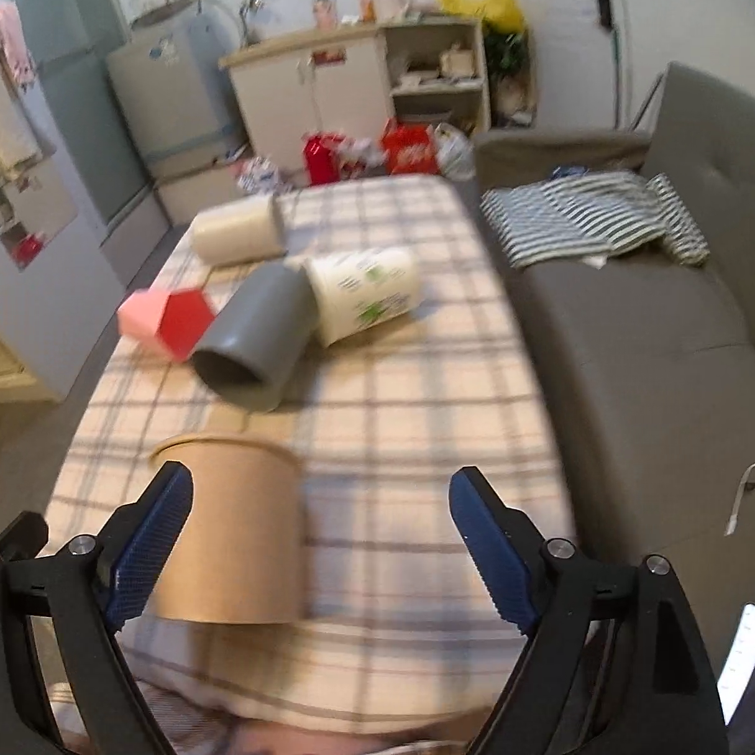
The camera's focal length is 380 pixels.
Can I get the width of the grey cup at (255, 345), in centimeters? 6.7 cm
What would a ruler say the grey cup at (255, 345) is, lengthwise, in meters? 0.116 m
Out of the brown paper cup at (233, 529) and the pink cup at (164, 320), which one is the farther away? the pink cup
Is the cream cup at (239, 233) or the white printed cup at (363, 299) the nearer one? the white printed cup
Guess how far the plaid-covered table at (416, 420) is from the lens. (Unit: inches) 9.8 in
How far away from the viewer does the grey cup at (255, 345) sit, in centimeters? 24.3 cm
